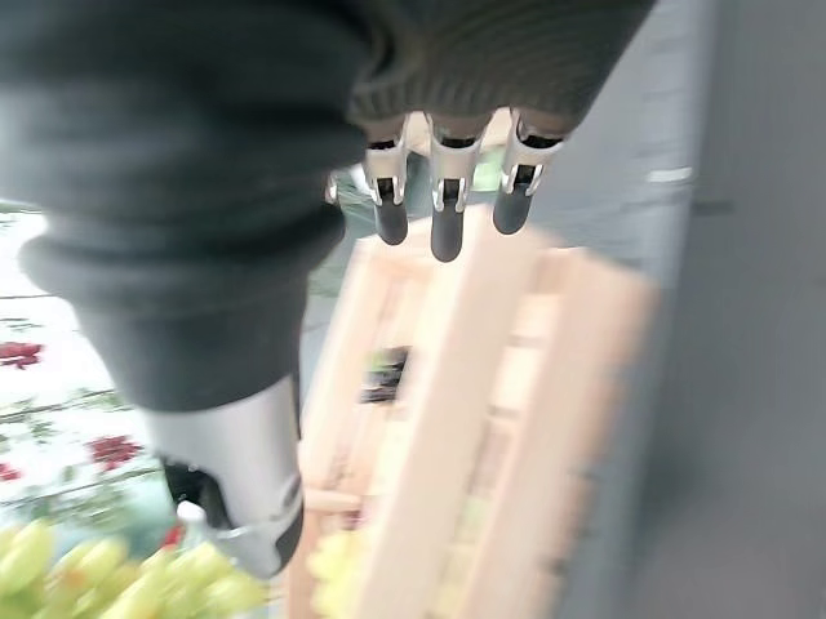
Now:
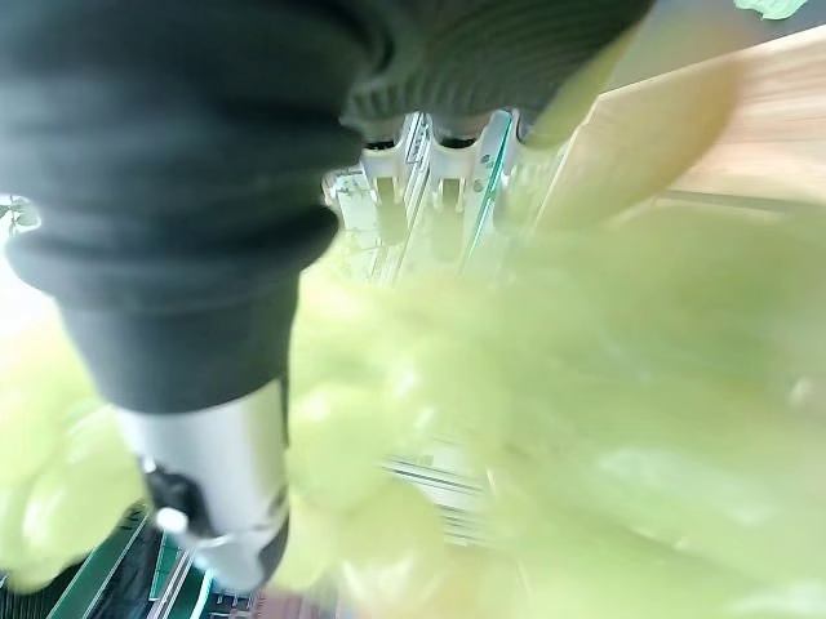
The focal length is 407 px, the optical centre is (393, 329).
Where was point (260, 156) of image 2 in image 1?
on the gripper
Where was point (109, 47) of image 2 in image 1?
on the gripper
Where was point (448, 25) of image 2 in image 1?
on the gripper
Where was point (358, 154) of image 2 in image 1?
on the gripper
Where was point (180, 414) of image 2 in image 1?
on the gripper
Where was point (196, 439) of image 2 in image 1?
on the gripper
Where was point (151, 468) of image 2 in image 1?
on the gripper
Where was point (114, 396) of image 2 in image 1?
on the gripper
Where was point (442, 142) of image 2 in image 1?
on the gripper
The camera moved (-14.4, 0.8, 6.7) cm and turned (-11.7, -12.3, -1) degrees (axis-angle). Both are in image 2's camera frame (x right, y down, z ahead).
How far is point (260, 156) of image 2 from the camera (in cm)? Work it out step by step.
Match in image 1: it moves with the camera, so can't triangulate
Estimated depth ~ 4.8 cm
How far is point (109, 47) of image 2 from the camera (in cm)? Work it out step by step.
Match in image 1: it moves with the camera, so can't triangulate
Estimated depth ~ 3.8 cm
